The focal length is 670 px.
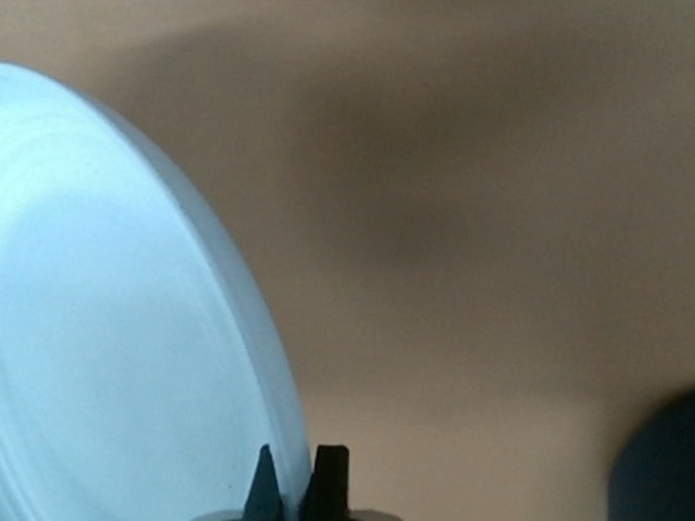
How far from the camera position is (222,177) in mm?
339

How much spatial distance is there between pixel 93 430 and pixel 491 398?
8.12 inches

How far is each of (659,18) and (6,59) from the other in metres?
0.317

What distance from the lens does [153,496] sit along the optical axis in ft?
0.697

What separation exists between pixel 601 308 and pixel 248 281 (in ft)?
0.705

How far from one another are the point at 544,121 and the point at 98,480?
219 millimetres

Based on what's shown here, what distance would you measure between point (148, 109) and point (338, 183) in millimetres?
106

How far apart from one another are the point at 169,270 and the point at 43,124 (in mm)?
51

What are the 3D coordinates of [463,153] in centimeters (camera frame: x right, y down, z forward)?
(5.2, -4.8, 29.5)

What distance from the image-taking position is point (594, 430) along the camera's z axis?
0.339 metres

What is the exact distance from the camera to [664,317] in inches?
11.85

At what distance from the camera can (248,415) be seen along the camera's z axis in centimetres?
18.3

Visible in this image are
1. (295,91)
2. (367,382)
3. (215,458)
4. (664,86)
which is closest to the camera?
(215,458)

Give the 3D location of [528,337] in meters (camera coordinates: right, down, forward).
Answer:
(0.089, 0.038, 0.326)

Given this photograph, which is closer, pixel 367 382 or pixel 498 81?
pixel 498 81

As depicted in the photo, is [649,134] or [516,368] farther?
[516,368]

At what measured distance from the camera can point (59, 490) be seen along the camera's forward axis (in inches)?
9.06

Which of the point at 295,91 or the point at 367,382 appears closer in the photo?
the point at 295,91

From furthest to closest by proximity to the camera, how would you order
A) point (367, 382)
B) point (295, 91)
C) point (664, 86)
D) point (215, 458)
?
point (367, 382), point (295, 91), point (664, 86), point (215, 458)

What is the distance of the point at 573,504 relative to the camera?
0.364 meters

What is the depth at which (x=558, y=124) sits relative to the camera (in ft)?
0.912

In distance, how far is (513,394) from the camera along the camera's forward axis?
0.345 metres

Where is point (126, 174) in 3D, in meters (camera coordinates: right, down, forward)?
(-0.057, -0.022, 0.172)
